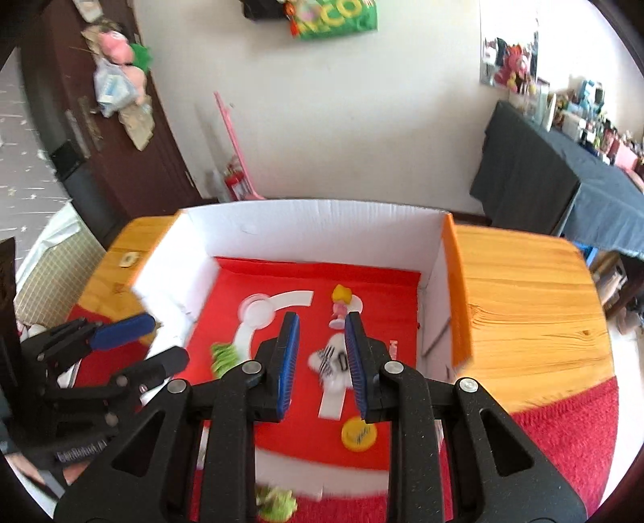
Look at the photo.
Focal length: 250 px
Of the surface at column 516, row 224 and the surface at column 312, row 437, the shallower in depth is the surface at column 312, row 437.
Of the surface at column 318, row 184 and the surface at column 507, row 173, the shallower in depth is the surface at column 507, row 173.
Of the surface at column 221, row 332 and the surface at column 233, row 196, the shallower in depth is the surface at column 221, row 332.
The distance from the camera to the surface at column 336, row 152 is 47.5 in.
